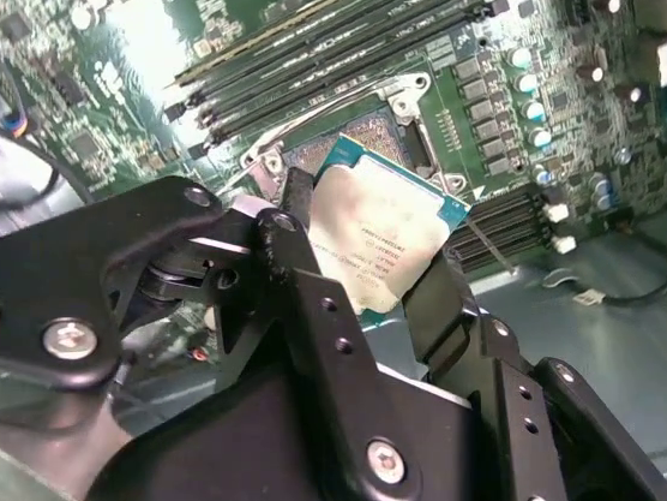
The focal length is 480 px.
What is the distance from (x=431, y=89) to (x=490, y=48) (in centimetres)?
3.2

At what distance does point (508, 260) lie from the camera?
0.901ft

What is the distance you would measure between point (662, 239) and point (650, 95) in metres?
0.07

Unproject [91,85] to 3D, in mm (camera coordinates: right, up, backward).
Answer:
(-119, 81, -234)

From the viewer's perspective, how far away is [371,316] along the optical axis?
159 millimetres

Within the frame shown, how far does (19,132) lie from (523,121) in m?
0.25

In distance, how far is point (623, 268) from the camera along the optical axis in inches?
9.45

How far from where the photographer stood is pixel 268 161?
0.802ft

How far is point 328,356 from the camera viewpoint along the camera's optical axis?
0.07 meters

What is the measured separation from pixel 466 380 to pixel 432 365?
0.070ft

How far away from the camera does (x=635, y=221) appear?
261 mm

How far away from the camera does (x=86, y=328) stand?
0.205 feet

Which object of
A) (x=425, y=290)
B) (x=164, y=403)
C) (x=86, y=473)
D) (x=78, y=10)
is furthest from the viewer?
(x=164, y=403)

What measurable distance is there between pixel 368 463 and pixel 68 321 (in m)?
0.04

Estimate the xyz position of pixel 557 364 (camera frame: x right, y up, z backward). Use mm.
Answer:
(54, -28, -113)

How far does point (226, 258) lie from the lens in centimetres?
10.4

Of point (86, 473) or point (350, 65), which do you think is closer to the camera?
point (86, 473)

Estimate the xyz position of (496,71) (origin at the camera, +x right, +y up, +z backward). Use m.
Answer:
(0.077, 0.085, -0.225)

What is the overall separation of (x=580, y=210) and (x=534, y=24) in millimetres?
102

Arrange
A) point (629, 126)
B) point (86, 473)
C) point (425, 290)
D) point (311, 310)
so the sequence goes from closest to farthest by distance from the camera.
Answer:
1. point (86, 473)
2. point (311, 310)
3. point (425, 290)
4. point (629, 126)

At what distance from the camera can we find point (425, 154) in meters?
0.25

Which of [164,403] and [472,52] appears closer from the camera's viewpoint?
[472,52]

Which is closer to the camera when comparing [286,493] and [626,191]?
[286,493]
